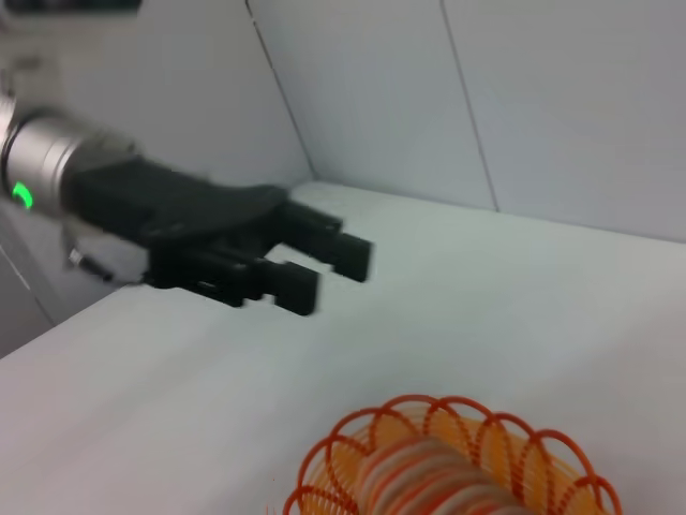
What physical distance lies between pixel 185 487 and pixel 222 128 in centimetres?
59.3

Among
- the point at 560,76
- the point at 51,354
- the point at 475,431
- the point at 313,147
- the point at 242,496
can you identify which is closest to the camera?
the point at 475,431

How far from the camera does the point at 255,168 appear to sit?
98.4cm

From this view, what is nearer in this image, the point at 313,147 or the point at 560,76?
the point at 560,76

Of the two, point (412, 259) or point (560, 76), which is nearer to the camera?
point (560, 76)

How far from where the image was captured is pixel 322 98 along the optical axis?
87.1 centimetres

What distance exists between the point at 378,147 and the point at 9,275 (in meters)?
0.53

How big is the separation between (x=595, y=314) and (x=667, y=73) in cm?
17.3

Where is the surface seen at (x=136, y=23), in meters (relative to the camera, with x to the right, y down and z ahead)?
(-0.280, -0.309, 0.860)

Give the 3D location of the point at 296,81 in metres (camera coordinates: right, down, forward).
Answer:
(-0.075, -0.248, 0.909)

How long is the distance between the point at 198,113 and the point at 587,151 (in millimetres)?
575

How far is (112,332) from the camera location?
2.570 ft

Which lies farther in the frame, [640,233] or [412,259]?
[412,259]

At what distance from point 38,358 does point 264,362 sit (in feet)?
1.20

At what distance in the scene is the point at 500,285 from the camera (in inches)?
21.84

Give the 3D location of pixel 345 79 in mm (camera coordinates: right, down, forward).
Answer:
(-5, -219, 795)

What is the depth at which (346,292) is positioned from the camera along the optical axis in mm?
647

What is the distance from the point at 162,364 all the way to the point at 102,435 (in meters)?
0.10

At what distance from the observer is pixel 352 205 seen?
860 millimetres

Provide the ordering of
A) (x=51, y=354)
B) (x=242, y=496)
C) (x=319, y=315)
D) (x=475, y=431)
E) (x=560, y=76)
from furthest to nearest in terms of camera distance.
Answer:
1. (x=51, y=354)
2. (x=319, y=315)
3. (x=560, y=76)
4. (x=242, y=496)
5. (x=475, y=431)

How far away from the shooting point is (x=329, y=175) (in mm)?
976

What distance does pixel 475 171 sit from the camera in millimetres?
674

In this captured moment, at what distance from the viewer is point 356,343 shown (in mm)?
559
